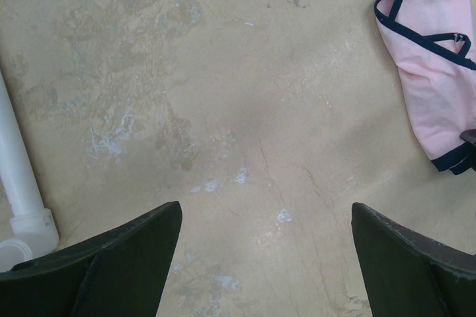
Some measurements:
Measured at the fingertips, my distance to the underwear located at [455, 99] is twenty-eight centimetres.
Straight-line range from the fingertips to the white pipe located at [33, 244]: twenty-nine centimetres.
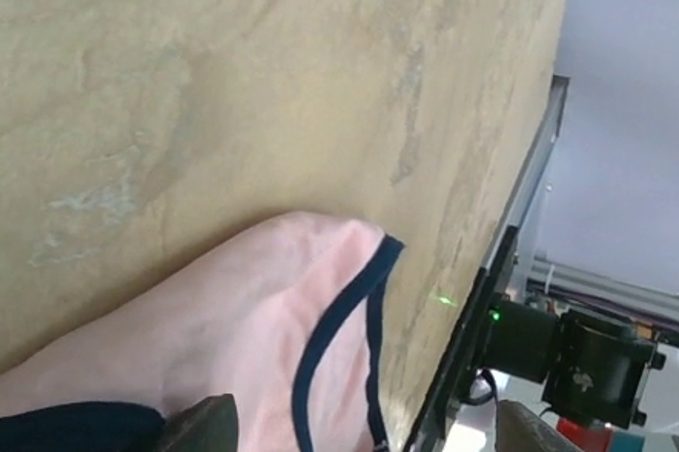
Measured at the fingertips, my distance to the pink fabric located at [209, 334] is four centimetres.
